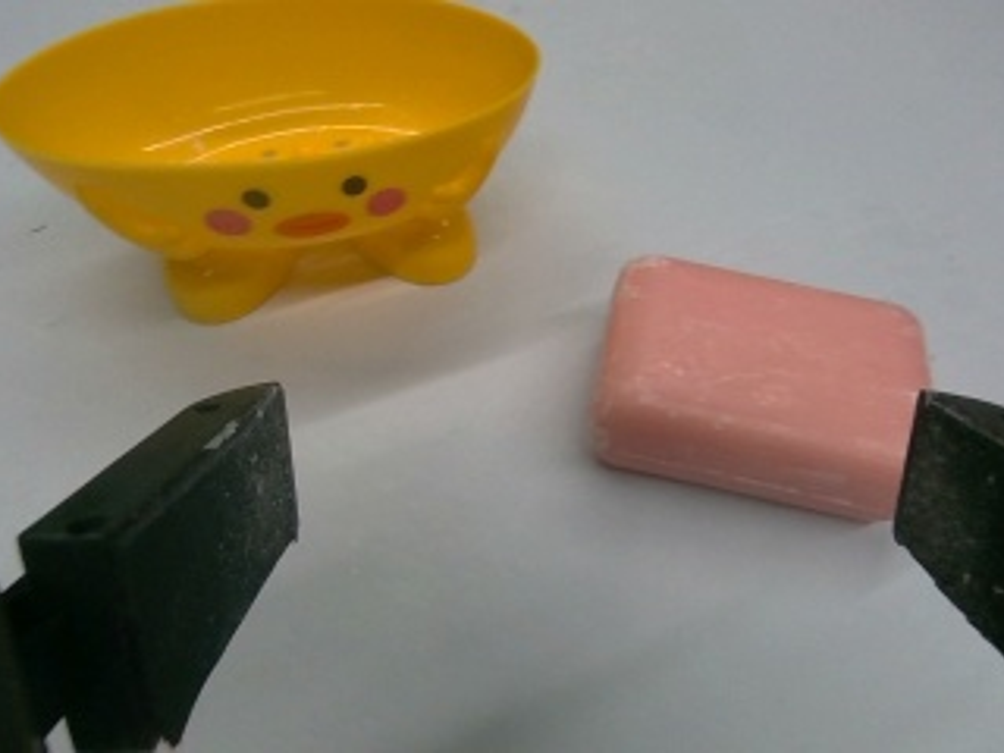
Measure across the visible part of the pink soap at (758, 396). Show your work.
Physical span: about 5.3 cm
Edge pixels: (738, 493), (783, 281)
Span in pixels = sqrt((783 - 738)^2 + (493 - 281)^2) = 217 px
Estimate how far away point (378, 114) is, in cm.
20.2
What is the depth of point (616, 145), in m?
0.24
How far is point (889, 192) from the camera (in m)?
0.24
